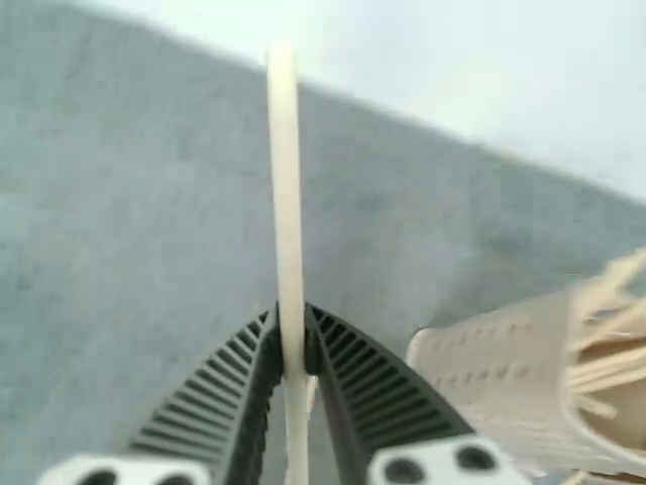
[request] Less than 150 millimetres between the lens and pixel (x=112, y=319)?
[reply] No
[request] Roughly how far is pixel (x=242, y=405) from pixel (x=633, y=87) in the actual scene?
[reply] 401 millimetres
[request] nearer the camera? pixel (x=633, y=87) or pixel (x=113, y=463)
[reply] Pixel (x=113, y=463)
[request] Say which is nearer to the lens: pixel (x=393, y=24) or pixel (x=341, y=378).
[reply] Pixel (x=341, y=378)
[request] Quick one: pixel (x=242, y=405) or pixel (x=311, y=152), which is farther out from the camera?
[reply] Pixel (x=311, y=152)
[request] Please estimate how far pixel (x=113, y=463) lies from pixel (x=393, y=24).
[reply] 335 millimetres
